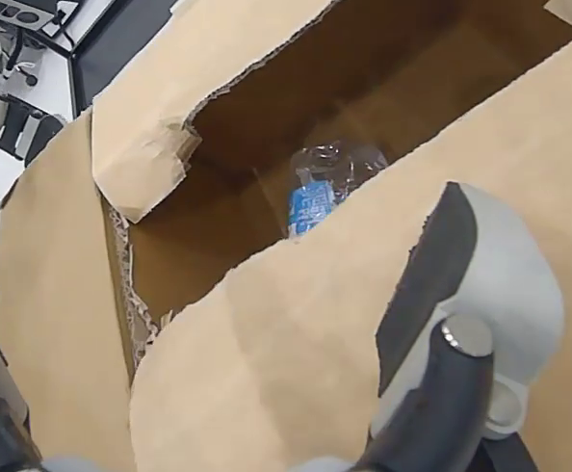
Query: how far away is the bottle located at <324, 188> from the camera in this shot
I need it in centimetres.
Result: 29.6 centimeters
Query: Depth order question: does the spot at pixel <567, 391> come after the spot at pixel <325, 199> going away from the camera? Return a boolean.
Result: false
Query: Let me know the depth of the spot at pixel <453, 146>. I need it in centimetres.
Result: 14.4 centimeters
